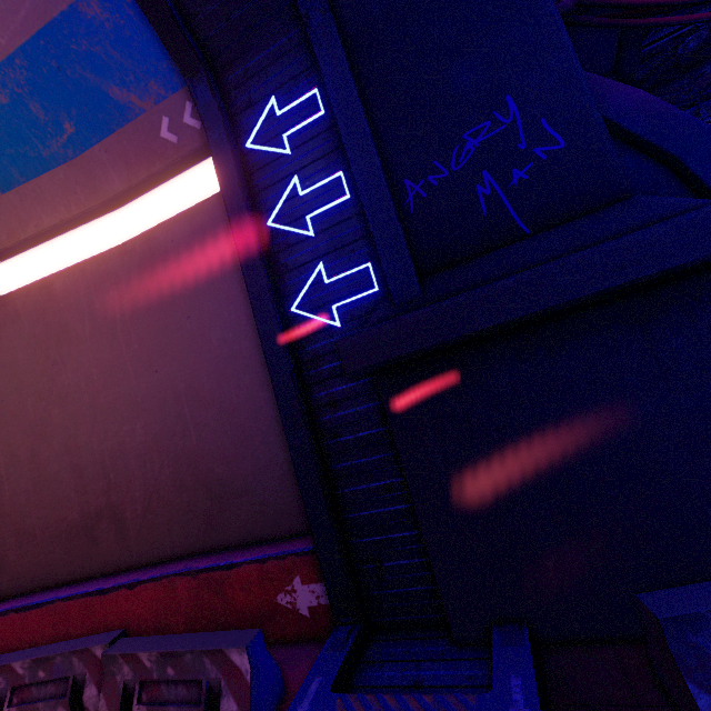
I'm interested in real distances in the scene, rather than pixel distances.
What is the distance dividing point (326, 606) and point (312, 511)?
4.77 ft

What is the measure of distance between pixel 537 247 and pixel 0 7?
8.67 meters

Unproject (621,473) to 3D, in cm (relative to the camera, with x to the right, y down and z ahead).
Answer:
(277, 123, 370)

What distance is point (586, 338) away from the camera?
12.5 feet

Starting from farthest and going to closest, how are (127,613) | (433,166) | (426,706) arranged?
(127,613) → (433,166) → (426,706)

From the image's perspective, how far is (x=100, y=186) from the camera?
22.9ft

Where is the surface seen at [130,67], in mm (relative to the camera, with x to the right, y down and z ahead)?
(-3841, -4923, 6070)

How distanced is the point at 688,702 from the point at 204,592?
19.7ft

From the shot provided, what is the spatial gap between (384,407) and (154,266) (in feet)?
18.3

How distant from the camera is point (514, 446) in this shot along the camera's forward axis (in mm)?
4047

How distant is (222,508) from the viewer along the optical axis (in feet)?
21.1

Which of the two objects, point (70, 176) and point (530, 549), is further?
point (70, 176)

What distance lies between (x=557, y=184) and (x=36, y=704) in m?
9.98

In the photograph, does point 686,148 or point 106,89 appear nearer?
point 686,148

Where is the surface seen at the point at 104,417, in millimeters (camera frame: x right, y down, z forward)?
(-5059, 1245, 7180)

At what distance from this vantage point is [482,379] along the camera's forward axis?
417 centimetres

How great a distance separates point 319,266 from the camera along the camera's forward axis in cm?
531

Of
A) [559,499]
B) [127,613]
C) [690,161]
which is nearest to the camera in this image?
[559,499]

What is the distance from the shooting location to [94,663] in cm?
511

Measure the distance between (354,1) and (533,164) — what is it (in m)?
3.58

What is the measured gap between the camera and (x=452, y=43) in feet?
15.6

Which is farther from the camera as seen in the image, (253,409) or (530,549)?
(253,409)

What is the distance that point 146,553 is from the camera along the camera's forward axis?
22.3 feet
